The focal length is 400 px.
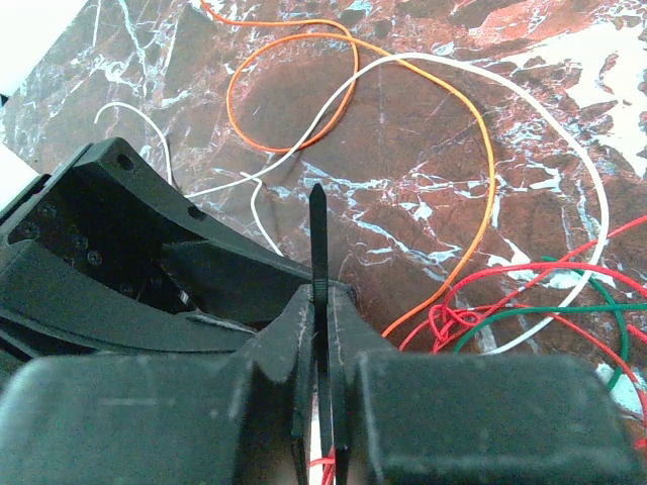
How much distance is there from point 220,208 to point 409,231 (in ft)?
0.402

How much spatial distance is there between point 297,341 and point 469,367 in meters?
0.060

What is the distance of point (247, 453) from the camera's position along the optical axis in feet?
0.112

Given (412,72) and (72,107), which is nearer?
(412,72)

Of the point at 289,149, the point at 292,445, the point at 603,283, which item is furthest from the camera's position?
the point at 289,149

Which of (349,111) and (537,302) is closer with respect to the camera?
(537,302)

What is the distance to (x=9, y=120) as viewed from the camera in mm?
466

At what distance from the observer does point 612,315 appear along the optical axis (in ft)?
0.443

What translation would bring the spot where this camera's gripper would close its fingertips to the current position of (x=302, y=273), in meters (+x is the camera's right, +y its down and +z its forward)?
(-0.004, -0.006, 0.020)

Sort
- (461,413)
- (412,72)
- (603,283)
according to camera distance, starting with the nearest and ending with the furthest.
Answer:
1. (461,413)
2. (603,283)
3. (412,72)

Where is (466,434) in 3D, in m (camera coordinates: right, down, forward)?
(0.011, 0.014, 0.030)

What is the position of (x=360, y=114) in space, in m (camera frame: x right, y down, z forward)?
(0.018, -0.070, 0.212)

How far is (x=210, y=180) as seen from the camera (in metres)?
0.257

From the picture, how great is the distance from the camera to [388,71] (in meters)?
0.211

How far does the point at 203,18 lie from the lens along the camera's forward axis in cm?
31.7

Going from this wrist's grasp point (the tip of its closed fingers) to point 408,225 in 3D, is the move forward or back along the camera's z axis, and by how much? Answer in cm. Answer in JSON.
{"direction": "forward", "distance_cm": 3.2}

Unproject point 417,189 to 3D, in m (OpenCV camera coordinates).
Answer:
(0.042, -0.026, 0.184)

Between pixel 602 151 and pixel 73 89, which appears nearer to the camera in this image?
pixel 602 151

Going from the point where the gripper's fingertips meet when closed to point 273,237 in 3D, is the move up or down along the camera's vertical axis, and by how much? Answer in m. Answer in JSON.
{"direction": "up", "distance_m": 0.022}

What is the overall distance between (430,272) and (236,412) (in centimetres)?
14.8

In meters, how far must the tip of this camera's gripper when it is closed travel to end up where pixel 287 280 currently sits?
0.024

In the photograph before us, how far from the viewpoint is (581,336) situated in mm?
137

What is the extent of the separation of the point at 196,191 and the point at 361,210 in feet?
0.403

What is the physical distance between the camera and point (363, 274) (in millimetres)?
185

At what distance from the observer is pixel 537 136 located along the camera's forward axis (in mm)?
164

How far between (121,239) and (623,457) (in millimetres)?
166
